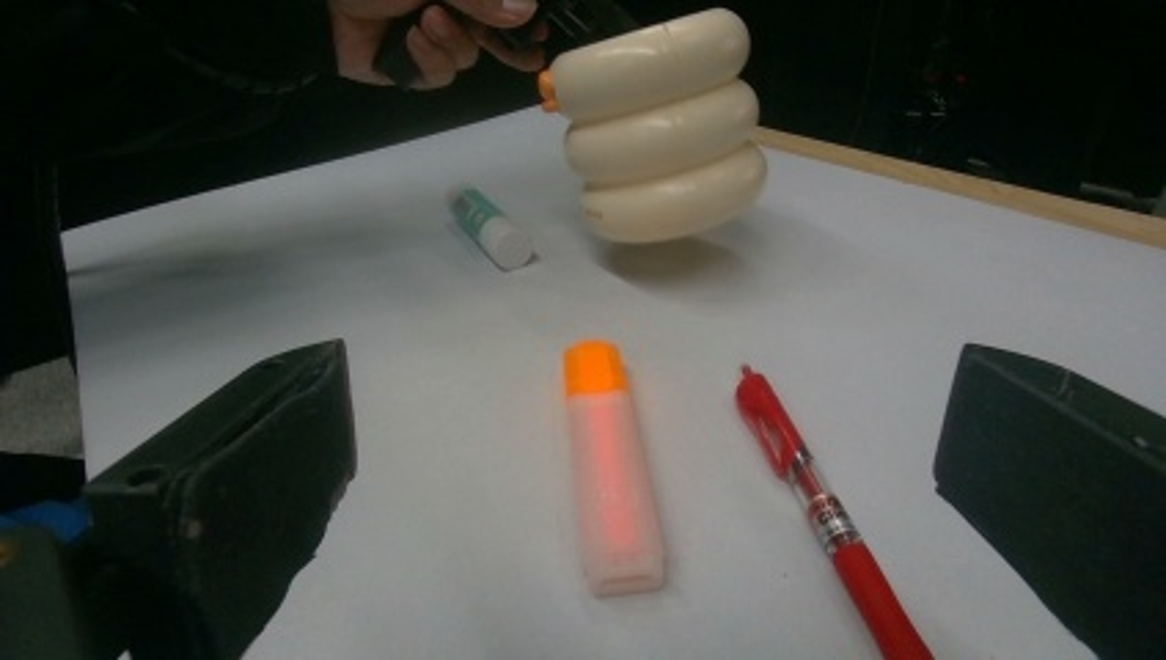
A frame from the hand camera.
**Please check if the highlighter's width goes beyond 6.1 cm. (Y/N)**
N

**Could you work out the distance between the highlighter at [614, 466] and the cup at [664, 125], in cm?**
16

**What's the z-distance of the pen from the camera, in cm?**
20

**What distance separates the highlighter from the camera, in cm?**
21

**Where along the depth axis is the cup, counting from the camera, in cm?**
28

